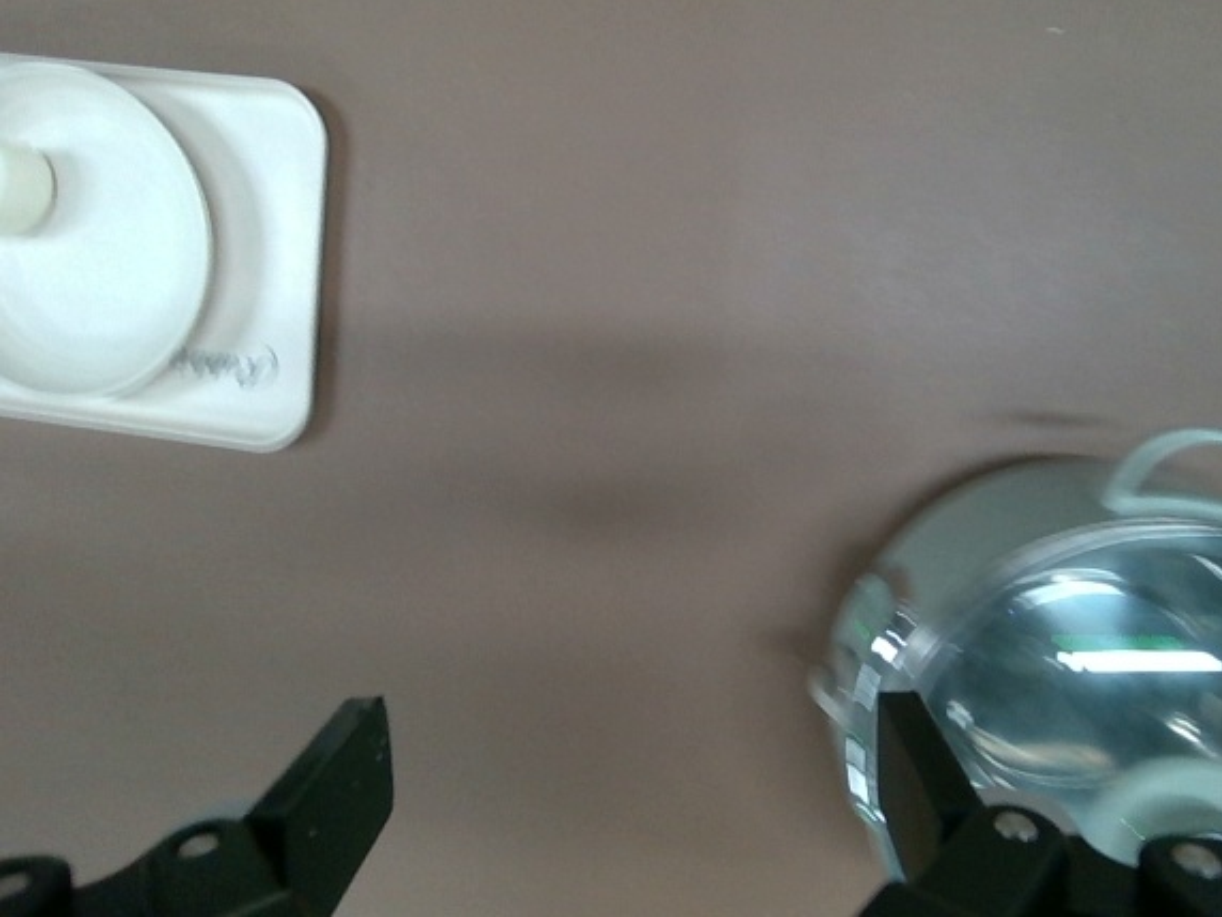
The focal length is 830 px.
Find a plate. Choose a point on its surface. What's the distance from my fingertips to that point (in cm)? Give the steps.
Where the fingertips would meet: pixel (634, 708), depth ≈ 16.4 cm
Plate: pixel (107, 285), depth ≈ 51.6 cm
Forward = object depth − fingertip depth = 51.6 − 16.4 = 35.2 cm
Right of the fingertips ≈ -35.5 cm
Down from the fingertips ≈ -13.7 cm
Total distance = √(forward² + right² + down²) = √(35.2² + (-35.5)² + (-13.7)²) = 51.8 cm
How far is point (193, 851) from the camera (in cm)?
10.2
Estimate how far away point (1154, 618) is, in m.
0.41
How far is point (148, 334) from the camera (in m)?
0.52
